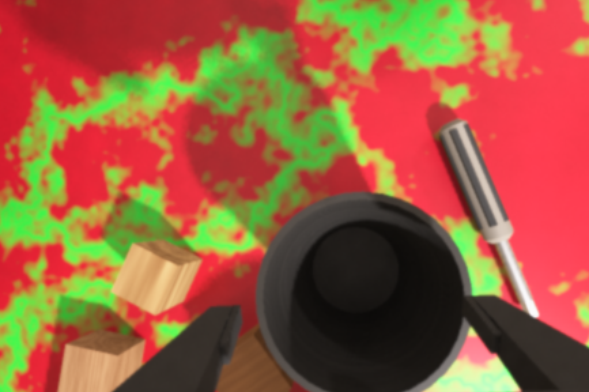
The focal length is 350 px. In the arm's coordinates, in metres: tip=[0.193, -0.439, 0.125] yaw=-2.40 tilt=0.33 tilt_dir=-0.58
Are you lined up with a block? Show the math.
Block: at (252, 372)
Where the gripper would land: (348, 266)
Error right in the image ≈ -0.053 m
Error up in the image ≈ -0.050 m
Image right, in the arm's axes = (cos(yaw), sin(yaw)) = (cos(-2.40), sin(-2.40)) = (-0.737, -0.675)
Image up, in the arm's axes = (-sin(yaw), cos(yaw)) = (0.675, -0.737)
Move = error right * image right + error up * image up = -0.053 * (-0.737, -0.675) + (-0.050) * (0.675, -0.737) = (0.005, 0.073) m
Target = tip + move = (0.193, -0.439) + (0.005, 0.073) = (0.198, -0.366) m
Length of the move = sqrt(0.005^2 + 0.073^2) = 0.073 m
Lined up (within 0.02 m)? 0.073 >= 0.02, so no
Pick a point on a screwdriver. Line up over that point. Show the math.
Screwdriver: at (485, 202)
Where the gripper would land: (348, 266)
Error right in the image ≈ 0.076 m
Error up in the image ≈ 0.034 m
Image right, in the arm's axes = (cos(yaw), sin(yaw)) = (cos(-2.40), sin(-2.40)) = (-0.737, -0.675)
Image up, in the arm's axes = (-sin(yaw), cos(yaw)) = (0.675, -0.737)
Move = error right * image right + error up * image up = 0.076 * (-0.737, -0.675) + 0.034 * (0.675, -0.737) = (-0.033, -0.076) m
Target = tip + move = (0.193, -0.439) + (-0.033, -0.076) = (0.160, -0.515) m
Length of the move = sqrt((-0.033)^2 + (-0.076)^2) = 0.083 m
Lined up before moving (within 0.02 m)? 0.083 >= 0.02, so no
